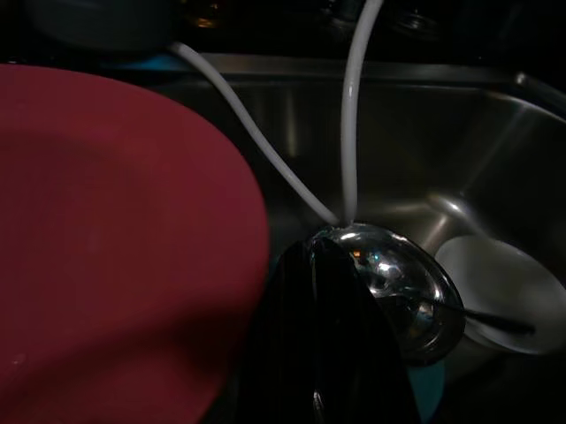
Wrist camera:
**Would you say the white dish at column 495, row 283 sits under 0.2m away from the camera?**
no

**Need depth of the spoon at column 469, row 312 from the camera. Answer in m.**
0.371m

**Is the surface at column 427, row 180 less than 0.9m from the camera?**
yes

